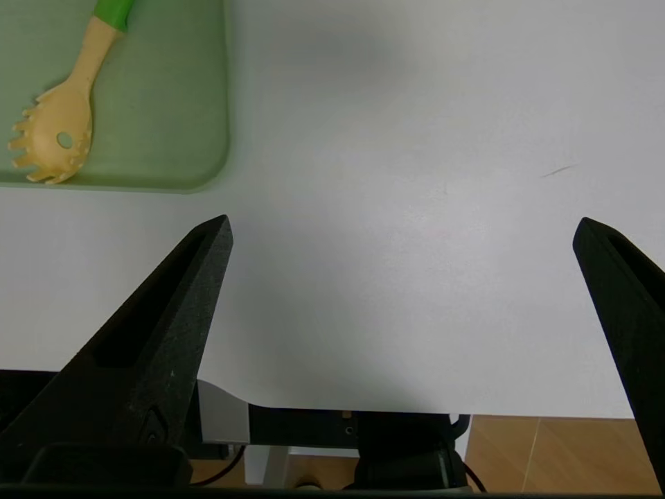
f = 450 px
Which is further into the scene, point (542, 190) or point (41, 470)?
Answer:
That would be point (542, 190).
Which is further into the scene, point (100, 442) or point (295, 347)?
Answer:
That would be point (295, 347).
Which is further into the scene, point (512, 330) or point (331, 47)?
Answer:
That would be point (512, 330).
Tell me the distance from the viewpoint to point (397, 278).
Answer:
Its depth is about 303 millimetres.
